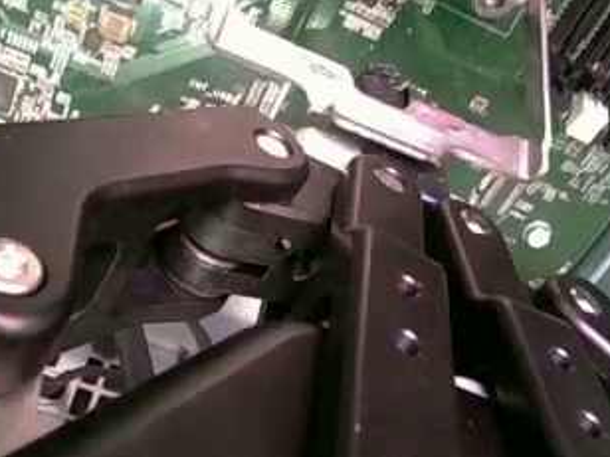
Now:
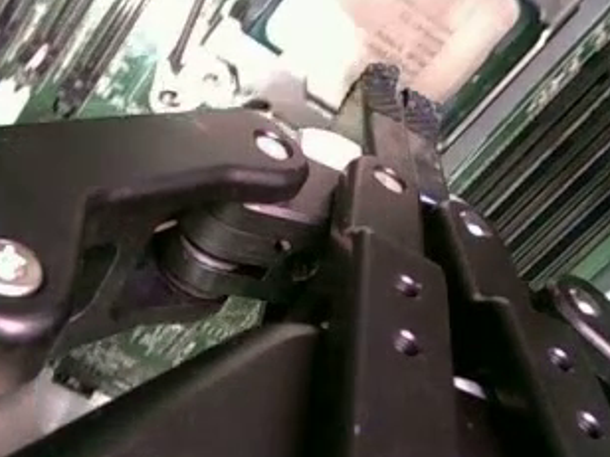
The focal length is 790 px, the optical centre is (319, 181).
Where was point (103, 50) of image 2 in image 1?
out of view
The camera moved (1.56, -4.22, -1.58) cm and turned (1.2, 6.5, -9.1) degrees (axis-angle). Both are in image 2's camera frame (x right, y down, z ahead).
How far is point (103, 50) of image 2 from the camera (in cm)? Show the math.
Same point in image 1: out of view, so can't triangulate
Depth ≈ 17.6 cm
